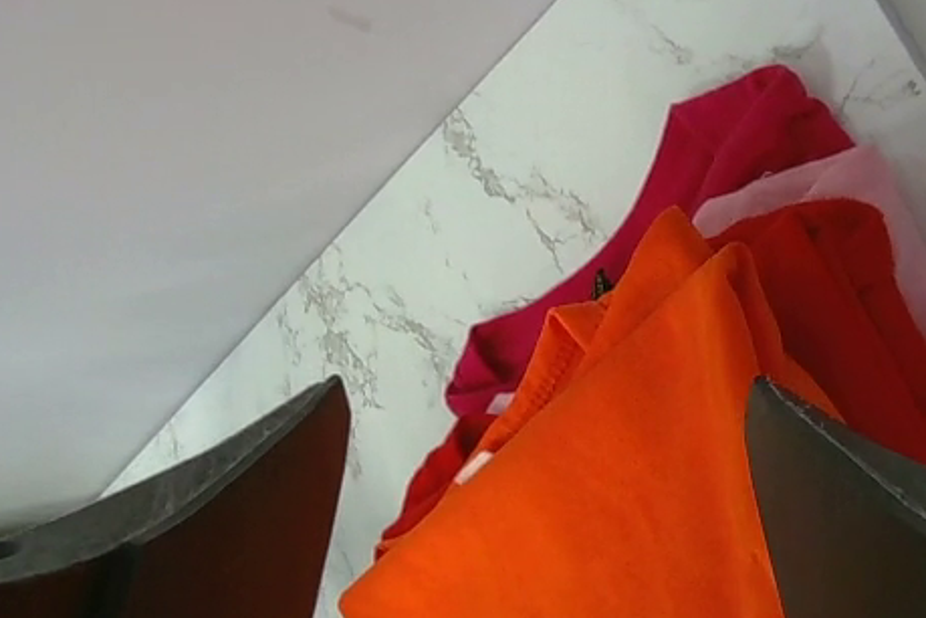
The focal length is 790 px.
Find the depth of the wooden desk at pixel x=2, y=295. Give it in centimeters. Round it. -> not in this picture
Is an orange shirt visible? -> yes
